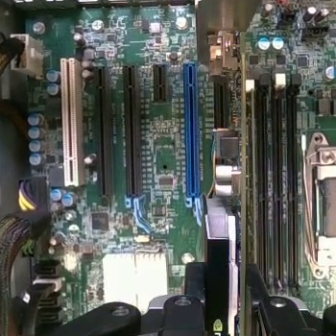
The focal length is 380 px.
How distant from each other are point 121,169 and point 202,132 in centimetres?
6.2

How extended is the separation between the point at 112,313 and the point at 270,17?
0.219 m

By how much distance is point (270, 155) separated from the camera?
0.846 feet

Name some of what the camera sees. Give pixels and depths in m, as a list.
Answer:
- motherboard (148, 116): 0.264 m

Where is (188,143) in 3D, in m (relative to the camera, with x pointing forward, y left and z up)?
(0.262, -0.014, 0.017)

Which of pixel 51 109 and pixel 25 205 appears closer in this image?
pixel 25 205

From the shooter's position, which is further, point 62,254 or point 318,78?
point 62,254

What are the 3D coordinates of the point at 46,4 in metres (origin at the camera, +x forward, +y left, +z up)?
(0.257, 0.081, 0.110)

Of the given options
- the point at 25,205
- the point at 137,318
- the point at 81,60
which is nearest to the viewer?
the point at 137,318

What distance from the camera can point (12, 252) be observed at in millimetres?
201

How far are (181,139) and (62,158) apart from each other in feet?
0.277

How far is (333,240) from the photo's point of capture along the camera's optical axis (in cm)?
25.6

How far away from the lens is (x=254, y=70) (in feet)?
0.830

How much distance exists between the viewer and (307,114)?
254 millimetres

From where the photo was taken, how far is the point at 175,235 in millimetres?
269

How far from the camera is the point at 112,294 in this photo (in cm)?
27.3

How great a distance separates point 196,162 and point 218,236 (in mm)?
124

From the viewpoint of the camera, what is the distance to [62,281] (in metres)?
0.280
